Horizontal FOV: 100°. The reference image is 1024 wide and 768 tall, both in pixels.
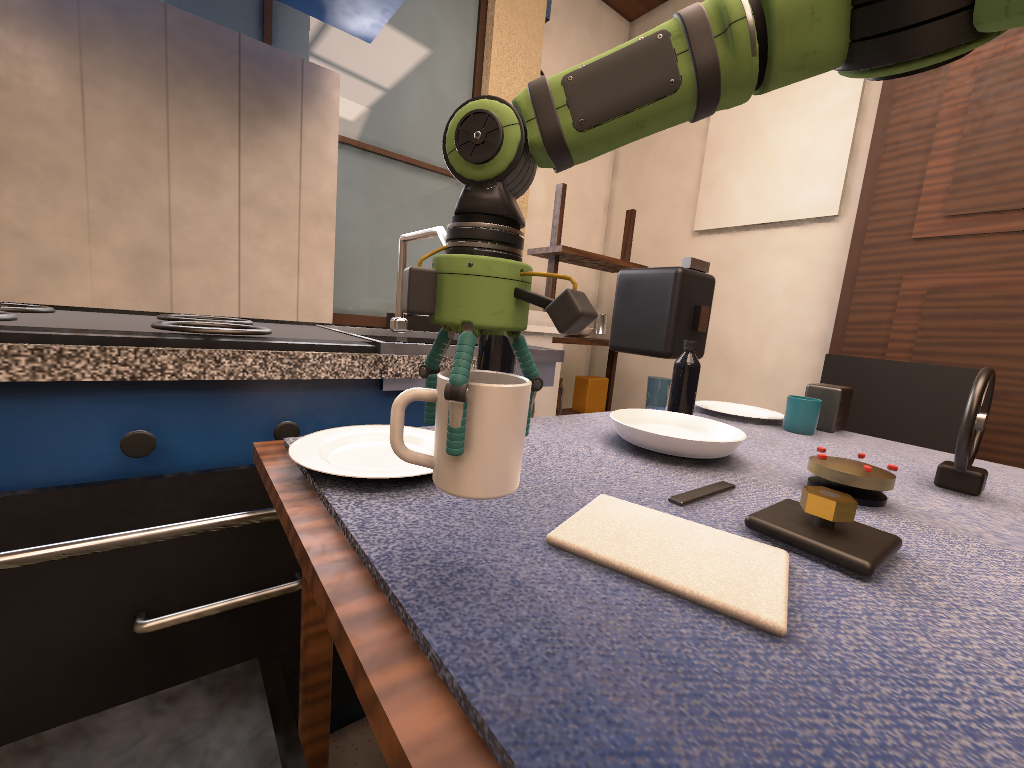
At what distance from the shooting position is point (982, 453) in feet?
5.00

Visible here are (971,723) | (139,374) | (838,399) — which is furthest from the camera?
(838,399)

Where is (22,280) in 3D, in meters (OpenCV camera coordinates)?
(-1.454, -0.307, 1.288)

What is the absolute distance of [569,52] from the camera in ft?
8.58

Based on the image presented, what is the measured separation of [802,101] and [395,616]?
8.942ft

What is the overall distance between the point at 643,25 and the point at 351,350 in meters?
3.16

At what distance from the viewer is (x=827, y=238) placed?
2.01 metres

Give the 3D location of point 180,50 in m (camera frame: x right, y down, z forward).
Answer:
(-1.076, -1.083, 1.409)

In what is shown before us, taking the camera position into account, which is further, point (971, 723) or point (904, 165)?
point (904, 165)

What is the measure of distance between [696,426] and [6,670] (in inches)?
49.60

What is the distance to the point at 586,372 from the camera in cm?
319.2

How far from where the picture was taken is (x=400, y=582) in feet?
1.23

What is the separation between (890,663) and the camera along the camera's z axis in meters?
0.33

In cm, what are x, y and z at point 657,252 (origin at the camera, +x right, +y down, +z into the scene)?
(91.5, -82.7, 272.7)

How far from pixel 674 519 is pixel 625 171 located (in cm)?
292.3

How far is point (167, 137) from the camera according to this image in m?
1.43

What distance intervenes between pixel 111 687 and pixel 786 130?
3.01 metres

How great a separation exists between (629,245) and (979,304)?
150.8cm

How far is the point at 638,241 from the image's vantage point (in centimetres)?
283.8

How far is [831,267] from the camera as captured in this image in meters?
2.00

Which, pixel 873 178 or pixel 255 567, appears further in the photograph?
pixel 873 178

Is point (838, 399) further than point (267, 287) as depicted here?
No

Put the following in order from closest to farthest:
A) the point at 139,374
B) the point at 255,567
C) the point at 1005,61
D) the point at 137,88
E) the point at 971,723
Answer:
the point at 971,723
the point at 139,374
the point at 255,567
the point at 137,88
the point at 1005,61
